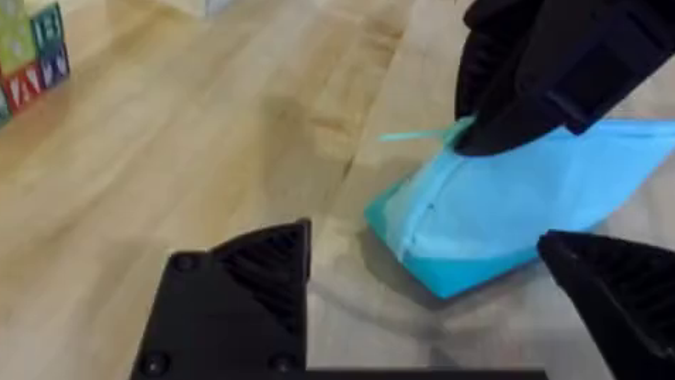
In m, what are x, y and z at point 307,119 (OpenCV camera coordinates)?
(-0.024, -0.057, 0.417)

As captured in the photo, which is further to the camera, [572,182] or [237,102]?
[237,102]

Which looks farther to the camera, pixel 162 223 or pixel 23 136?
pixel 23 136

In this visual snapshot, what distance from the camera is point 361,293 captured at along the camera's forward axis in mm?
312

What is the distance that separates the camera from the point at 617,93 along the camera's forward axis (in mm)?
211

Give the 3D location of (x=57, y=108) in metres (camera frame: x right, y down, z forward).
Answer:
(-0.202, -0.059, 0.364)

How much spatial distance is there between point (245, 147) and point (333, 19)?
233 mm

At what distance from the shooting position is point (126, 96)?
15.28 inches

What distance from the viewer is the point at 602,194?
1.111 ft

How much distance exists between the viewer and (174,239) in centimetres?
30.8

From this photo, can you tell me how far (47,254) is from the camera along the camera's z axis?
0.28 meters

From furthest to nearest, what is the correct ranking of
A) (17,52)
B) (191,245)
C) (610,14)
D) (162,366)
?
1. (17,52)
2. (191,245)
3. (610,14)
4. (162,366)

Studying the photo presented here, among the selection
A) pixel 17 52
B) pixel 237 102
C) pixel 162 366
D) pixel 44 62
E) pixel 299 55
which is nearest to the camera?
pixel 162 366

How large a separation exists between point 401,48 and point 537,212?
0.28m

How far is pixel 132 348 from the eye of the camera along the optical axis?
0.26 m

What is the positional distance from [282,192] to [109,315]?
0.14 m

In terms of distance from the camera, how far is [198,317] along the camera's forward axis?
0.384 feet

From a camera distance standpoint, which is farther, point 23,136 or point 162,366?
point 23,136

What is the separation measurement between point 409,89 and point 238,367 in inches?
16.06

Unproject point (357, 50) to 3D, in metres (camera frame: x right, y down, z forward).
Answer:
(0.019, -0.139, 0.512)

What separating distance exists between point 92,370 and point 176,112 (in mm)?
206

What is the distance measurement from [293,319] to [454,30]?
0.53 metres

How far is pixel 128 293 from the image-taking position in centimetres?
27.8
